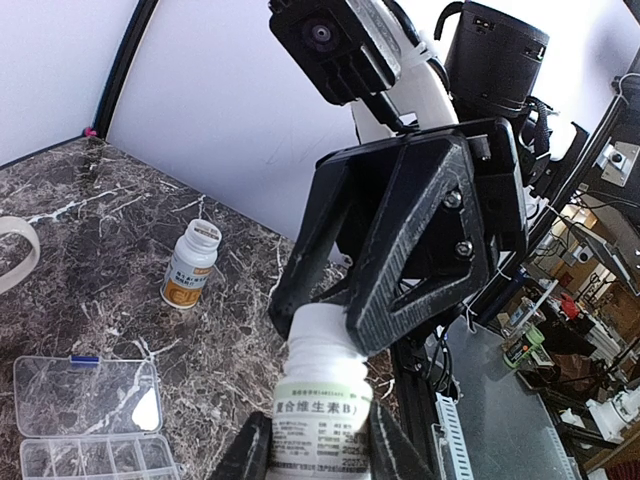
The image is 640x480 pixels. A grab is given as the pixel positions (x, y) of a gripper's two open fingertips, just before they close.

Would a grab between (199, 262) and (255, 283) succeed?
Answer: No

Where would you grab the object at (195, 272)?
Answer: [[167, 240], [222, 263]]

